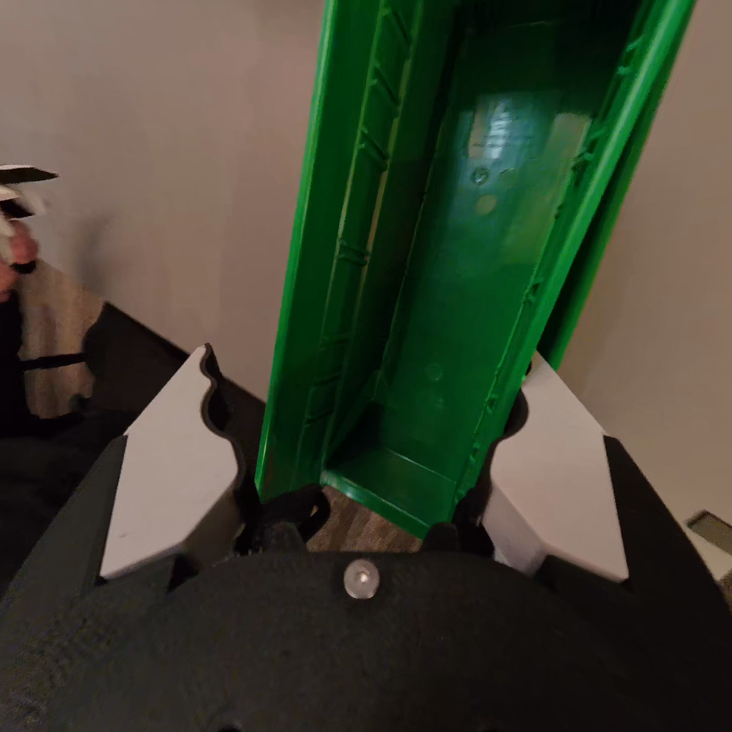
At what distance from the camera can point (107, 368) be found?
1.834 feet

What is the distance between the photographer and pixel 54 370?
2.091 metres

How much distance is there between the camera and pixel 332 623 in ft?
0.146

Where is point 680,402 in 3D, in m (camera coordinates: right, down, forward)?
(0.238, 0.028, 0.233)

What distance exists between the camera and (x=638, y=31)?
0.386 feet

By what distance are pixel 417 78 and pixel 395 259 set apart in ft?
0.264

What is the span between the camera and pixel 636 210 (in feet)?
0.729

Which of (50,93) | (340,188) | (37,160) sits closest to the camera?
(340,188)

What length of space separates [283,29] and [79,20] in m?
0.344

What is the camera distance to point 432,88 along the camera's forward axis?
154mm

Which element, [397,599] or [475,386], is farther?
[475,386]

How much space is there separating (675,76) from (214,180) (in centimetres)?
42.3

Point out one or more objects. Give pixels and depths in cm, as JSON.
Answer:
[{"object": "top green bin", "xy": [455, 277], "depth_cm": 17.8}]

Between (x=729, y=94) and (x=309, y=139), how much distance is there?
0.894ft

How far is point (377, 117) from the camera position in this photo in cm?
13.2

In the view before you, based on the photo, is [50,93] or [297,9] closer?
[297,9]

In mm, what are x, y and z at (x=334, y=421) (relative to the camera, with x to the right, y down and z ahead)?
(-19, 34, 188)

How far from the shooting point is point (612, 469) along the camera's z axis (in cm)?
7.2
